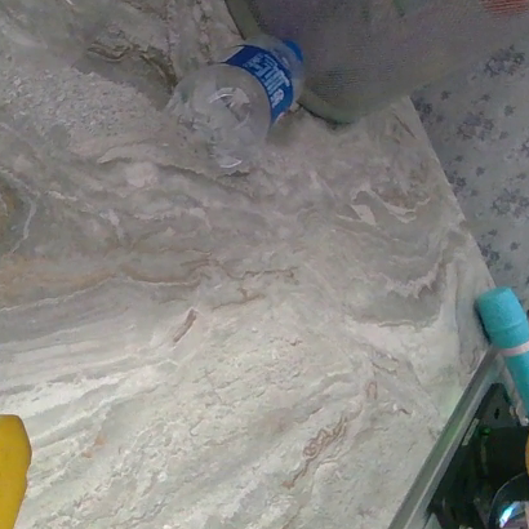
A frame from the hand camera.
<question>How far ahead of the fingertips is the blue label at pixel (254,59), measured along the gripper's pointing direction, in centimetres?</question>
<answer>approximately 27.2cm</answer>
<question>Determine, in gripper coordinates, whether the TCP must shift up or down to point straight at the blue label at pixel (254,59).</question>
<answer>up</answer>
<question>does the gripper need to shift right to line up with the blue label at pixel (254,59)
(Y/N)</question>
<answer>N</answer>
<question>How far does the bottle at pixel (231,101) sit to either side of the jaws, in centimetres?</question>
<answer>2.7cm to the left</answer>
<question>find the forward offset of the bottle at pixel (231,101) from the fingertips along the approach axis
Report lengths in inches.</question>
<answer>approximately 10.2in</answer>
